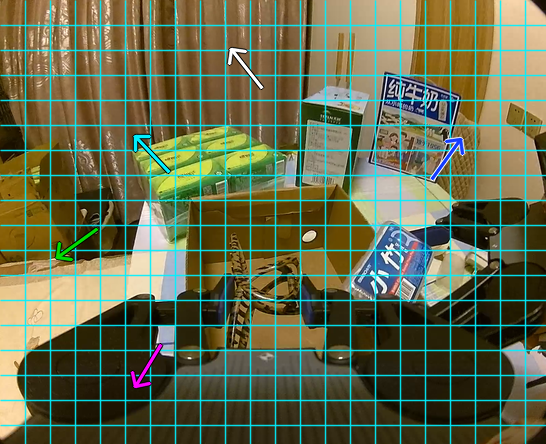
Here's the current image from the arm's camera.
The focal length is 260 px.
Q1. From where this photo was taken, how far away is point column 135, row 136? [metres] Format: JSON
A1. {"answer_m": 1.263}

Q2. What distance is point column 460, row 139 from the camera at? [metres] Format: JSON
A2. {"answer_m": 0.702}

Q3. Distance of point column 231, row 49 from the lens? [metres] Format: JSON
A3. {"answer_m": 1.098}

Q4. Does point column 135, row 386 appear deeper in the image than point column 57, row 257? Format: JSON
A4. {"answer": false}

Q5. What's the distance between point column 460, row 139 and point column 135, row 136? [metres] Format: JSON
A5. {"answer_m": 1.574}

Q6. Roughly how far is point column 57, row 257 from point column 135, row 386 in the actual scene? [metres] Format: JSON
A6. {"answer_m": 1.081}

